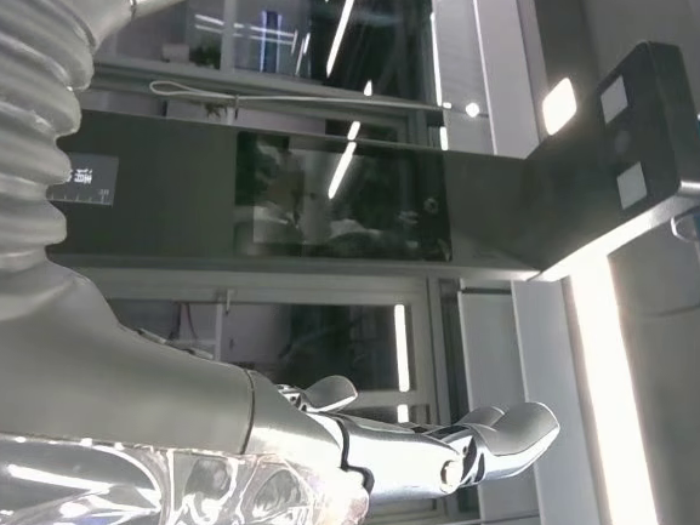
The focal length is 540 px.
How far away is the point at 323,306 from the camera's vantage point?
3474mm

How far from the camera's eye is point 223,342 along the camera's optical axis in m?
3.33

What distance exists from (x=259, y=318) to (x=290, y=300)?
0.740ft

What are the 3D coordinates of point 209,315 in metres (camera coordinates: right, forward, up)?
(-0.836, 3.378, -0.323)

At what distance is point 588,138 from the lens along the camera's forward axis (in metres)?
0.53

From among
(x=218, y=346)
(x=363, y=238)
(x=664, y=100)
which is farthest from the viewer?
(x=218, y=346)

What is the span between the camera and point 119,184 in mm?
551

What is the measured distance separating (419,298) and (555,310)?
2.794ft

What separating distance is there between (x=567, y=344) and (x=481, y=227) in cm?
268.9

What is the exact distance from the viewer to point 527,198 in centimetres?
63.8

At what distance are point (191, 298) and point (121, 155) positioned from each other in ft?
9.43

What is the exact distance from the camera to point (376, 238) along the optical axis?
590 millimetres

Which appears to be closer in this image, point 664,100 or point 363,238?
point 664,100

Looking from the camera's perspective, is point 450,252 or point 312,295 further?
point 312,295

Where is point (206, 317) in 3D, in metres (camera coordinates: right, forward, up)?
(-0.849, 3.373, -0.330)

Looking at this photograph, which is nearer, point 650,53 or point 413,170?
point 650,53

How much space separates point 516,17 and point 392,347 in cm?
243.9

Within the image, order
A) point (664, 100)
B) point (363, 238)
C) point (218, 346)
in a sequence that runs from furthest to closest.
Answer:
point (218, 346), point (363, 238), point (664, 100)

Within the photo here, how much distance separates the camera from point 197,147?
0.58 meters

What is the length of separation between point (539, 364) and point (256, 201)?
107.01 inches

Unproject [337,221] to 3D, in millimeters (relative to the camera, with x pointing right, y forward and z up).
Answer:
(-11, 588, 45)

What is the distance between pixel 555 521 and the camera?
2.63 metres

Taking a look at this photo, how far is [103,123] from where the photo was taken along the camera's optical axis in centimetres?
56.7
